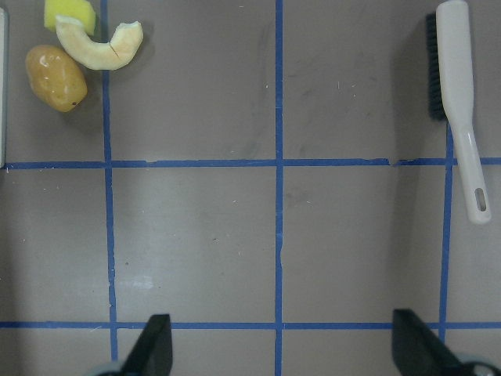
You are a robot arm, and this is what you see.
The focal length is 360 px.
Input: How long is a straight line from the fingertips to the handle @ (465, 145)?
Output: 394 millimeters.
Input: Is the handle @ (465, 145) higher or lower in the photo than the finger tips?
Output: Higher.
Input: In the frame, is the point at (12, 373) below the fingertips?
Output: Yes.
